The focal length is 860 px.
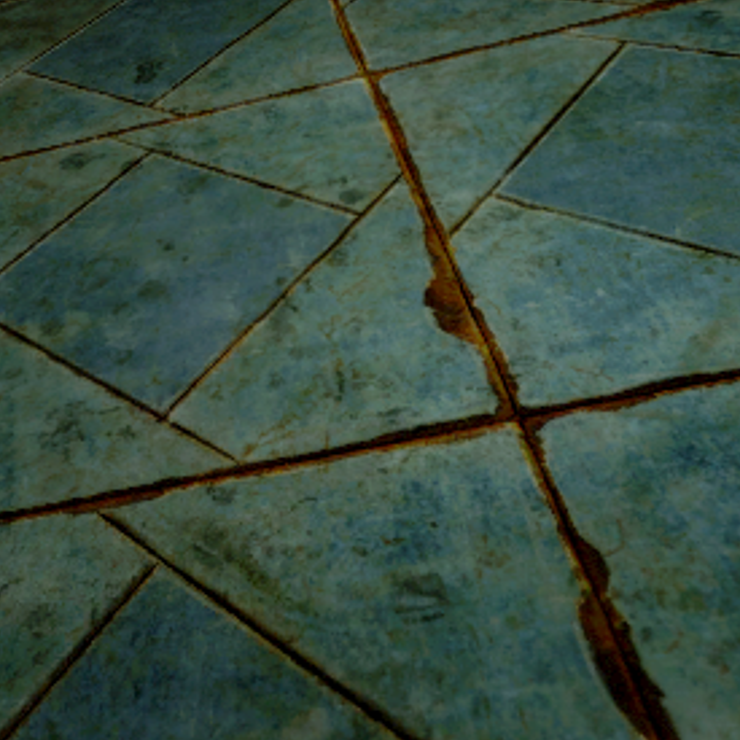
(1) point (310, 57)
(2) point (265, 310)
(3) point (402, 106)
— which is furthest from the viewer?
(1) point (310, 57)

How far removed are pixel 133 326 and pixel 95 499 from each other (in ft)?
0.98

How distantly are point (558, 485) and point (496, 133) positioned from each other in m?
0.69

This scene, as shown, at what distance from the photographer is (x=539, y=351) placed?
43.4 inches

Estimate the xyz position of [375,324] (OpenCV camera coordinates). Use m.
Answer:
(0.00, -0.06, 1.16)

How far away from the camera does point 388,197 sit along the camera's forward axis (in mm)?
1351

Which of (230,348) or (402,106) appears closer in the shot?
(230,348)

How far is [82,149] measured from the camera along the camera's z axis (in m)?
1.56

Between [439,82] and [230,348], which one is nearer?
[230,348]

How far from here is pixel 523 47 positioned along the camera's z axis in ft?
5.33

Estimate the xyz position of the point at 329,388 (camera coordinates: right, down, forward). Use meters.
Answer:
(-0.06, 0.02, 1.09)

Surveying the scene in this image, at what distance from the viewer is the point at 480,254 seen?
124 cm

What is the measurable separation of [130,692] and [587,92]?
1.18 metres

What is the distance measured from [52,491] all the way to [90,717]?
0.29 meters

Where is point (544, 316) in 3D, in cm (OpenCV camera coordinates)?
(21, -7, 114)

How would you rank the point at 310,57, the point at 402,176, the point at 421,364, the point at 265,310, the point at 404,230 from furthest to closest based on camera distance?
the point at 310,57
the point at 402,176
the point at 404,230
the point at 265,310
the point at 421,364

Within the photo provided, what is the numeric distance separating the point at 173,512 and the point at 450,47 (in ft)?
3.61

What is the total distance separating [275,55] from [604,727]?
1387mm

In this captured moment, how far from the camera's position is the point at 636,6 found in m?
1.68

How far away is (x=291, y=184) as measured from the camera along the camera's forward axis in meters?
1.41

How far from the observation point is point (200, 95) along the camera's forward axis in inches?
65.0

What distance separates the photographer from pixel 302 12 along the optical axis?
185 cm

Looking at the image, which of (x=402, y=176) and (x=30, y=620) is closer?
(x=30, y=620)
